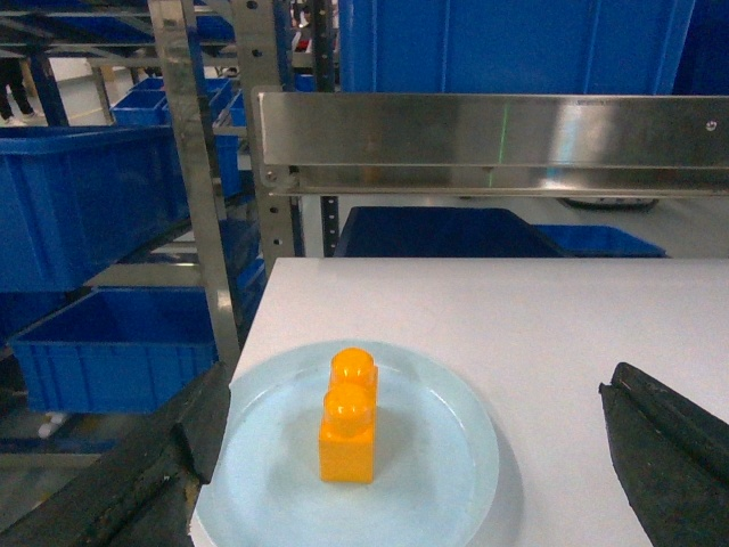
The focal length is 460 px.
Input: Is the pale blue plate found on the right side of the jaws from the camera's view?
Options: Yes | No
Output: Yes
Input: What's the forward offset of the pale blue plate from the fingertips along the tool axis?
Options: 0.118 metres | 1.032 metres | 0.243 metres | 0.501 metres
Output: 0.118 metres
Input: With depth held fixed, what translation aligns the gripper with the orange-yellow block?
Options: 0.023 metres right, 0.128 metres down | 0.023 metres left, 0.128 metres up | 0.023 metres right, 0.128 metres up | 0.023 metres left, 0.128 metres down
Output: 0.023 metres left, 0.128 metres down
